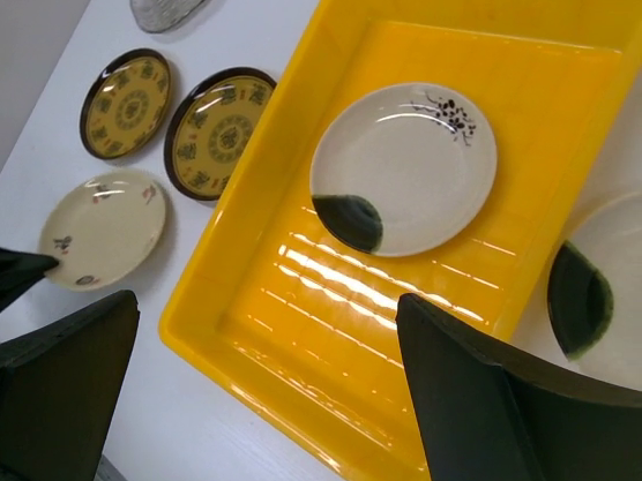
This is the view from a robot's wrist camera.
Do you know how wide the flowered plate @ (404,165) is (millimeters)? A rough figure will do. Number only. 149
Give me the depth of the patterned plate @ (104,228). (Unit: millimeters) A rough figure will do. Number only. 521
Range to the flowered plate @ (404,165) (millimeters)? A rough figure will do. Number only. 374
